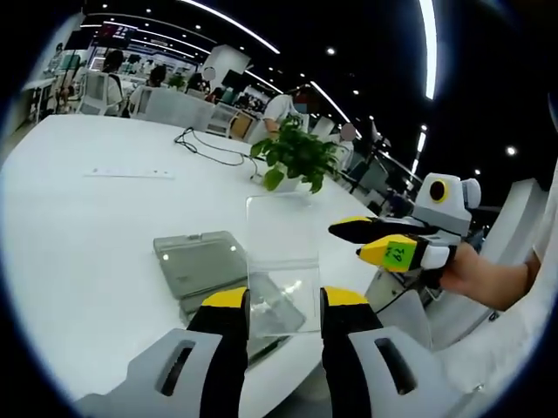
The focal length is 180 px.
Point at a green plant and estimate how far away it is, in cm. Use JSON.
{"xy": [295, 154], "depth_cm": 65.0}
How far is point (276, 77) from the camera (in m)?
4.562
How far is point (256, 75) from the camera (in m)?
4.410
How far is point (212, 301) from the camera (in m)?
0.082
